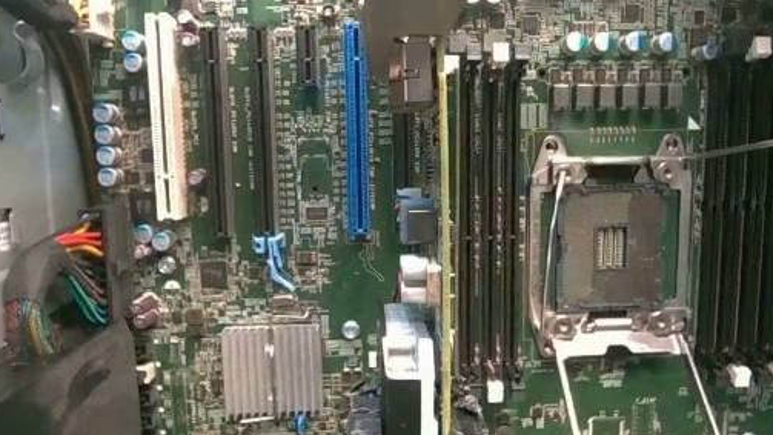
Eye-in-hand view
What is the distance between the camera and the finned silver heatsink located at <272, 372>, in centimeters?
approximately 27.9 cm
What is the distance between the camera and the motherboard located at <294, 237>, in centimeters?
approximately 27.5 cm
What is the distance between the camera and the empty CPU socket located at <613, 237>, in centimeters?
approximately 28.0 cm
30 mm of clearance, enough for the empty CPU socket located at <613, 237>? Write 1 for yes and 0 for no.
0
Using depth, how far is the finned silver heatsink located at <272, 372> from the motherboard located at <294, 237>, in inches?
approximately 2.5 in
